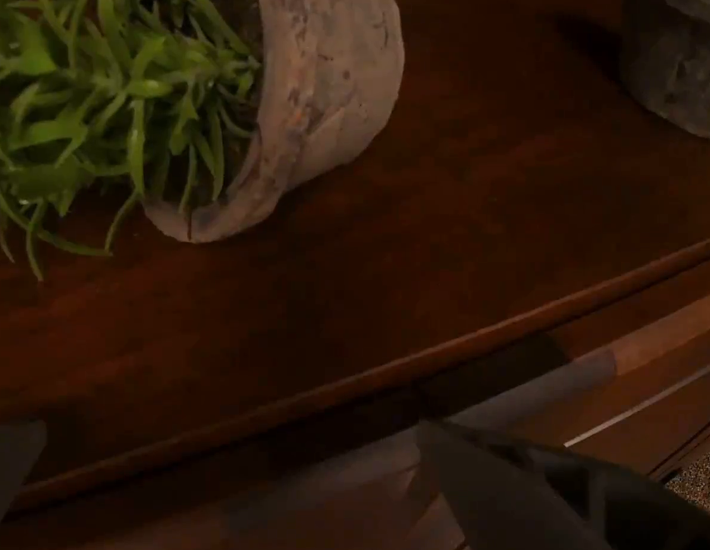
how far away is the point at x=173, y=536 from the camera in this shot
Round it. 5 inches
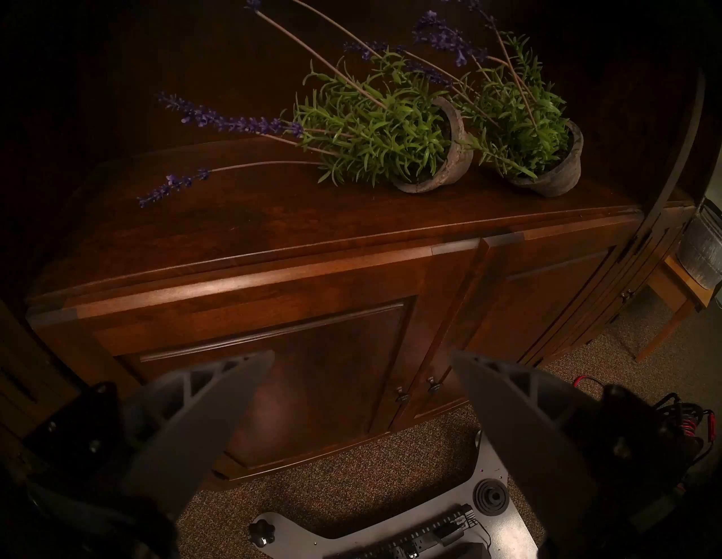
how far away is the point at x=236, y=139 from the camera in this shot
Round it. 15 inches
